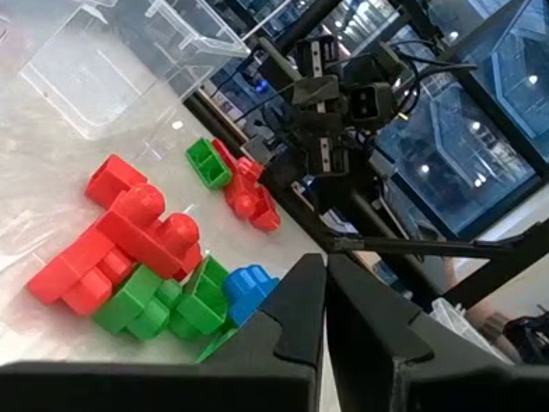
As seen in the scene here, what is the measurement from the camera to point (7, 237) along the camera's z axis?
27.7 centimetres

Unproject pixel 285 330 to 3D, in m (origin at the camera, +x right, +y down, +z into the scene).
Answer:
(0.002, 0.018, 0.067)

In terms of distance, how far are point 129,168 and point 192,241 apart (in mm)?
101

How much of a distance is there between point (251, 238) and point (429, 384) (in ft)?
1.66

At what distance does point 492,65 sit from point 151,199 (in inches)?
124.35

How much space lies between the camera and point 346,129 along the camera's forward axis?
2.006 feet

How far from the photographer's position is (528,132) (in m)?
2.99

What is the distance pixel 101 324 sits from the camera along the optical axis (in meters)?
0.29

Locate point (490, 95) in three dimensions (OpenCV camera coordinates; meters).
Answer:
(1.434, -0.731, 2.981)

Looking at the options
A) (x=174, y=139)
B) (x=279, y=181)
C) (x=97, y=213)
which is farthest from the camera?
(x=279, y=181)

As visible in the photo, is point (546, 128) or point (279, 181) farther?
point (546, 128)

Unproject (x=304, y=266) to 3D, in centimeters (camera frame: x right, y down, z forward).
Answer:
(0.6, 1.2, 9.3)

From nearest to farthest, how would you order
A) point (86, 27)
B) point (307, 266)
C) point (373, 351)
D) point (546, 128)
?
point (373, 351)
point (307, 266)
point (86, 27)
point (546, 128)

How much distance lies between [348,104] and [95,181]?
1.192 ft

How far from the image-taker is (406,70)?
0.63 metres

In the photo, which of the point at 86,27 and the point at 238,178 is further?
the point at 238,178

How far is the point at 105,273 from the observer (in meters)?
0.29

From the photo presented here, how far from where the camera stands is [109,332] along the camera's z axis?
0.947 feet

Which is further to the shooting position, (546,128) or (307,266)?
(546,128)

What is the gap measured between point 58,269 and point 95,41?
0.792ft

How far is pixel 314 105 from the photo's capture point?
59.9cm

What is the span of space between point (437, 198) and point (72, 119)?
3118 mm

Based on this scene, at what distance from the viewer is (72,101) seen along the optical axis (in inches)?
17.18
